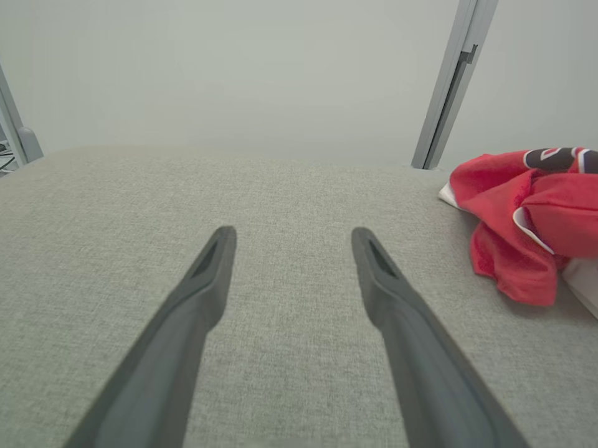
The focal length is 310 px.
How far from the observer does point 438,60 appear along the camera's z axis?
1.886 feet

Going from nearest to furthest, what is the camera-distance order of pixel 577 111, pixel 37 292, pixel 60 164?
pixel 37 292 → pixel 60 164 → pixel 577 111

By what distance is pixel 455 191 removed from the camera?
0.980 feet

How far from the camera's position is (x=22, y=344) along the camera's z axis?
17.2 cm

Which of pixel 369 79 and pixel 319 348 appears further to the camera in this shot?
pixel 369 79

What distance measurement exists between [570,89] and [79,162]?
0.873 m

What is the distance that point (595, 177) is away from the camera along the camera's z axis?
0.165 m

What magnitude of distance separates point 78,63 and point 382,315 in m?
0.846

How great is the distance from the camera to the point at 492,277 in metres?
0.229

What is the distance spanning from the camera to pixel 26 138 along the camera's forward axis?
0.766m

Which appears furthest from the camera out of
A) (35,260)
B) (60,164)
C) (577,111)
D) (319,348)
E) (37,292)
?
(577,111)

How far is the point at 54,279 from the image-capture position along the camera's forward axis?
0.210 m

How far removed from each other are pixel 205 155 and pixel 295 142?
339 millimetres

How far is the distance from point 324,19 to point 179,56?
0.306 meters

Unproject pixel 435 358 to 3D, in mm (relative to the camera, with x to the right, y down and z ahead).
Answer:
(28, 27, 61)

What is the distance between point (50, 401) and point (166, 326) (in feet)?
0.473

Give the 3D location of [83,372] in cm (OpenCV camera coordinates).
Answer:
(-11.6, 8.0, 16.2)

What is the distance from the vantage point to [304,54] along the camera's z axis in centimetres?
58.9

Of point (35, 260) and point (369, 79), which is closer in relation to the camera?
point (35, 260)

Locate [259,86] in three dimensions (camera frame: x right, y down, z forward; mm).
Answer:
(-84, -292, 635)

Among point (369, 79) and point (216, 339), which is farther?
point (369, 79)

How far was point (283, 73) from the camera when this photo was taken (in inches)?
24.16
